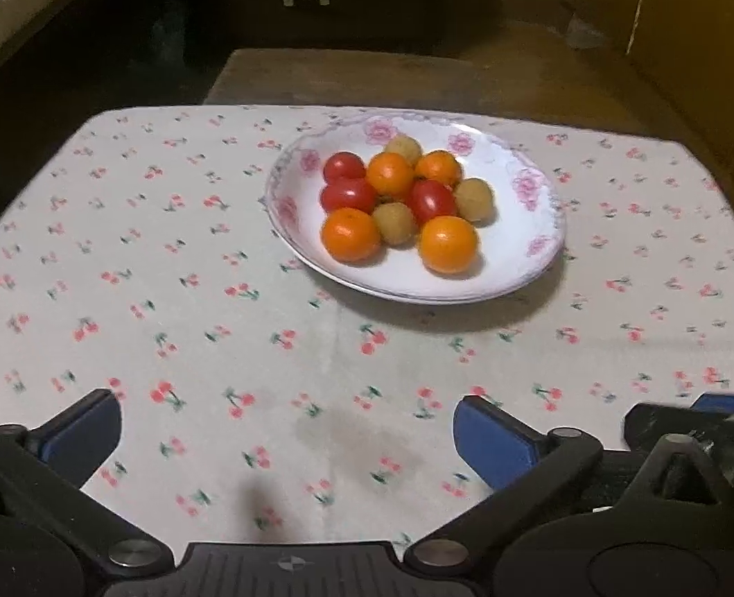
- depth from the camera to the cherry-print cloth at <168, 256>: 310 mm.
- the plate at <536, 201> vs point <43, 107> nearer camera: The plate at <536, 201>.
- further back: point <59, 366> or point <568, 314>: Point <568, 314>.
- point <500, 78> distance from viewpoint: 1094 mm.
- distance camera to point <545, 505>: 77 mm.
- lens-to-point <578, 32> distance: 1220 mm.
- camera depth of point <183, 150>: 389 mm.
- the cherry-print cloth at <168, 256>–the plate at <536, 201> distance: 242 mm.
